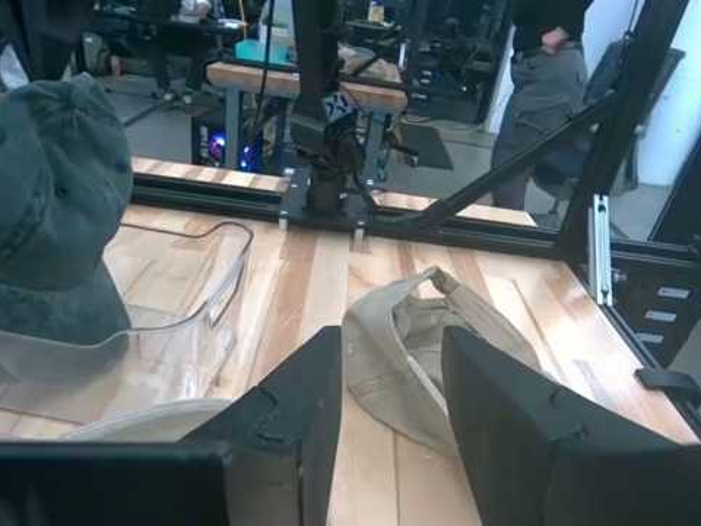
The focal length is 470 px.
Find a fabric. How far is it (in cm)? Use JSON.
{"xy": [6, 181], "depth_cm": 27.5}
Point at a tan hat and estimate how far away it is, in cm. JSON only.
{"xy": [383, 371], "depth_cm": 38.6}
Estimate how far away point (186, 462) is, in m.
0.035
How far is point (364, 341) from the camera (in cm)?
39.5
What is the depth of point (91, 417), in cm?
35.1
